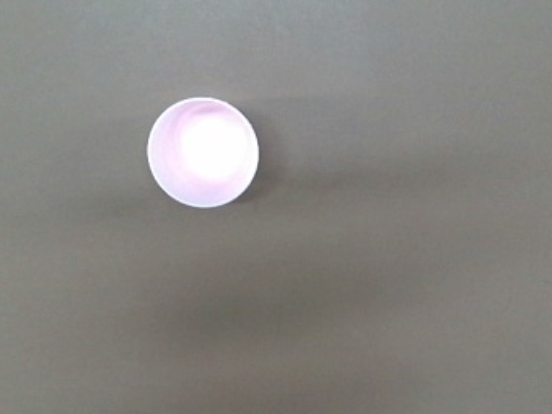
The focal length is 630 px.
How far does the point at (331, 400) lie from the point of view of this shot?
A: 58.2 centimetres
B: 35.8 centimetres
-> A
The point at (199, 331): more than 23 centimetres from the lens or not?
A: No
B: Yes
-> B
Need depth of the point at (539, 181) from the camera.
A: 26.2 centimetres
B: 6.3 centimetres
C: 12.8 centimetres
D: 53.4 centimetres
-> D
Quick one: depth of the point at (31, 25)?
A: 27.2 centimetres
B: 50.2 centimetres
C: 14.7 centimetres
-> B
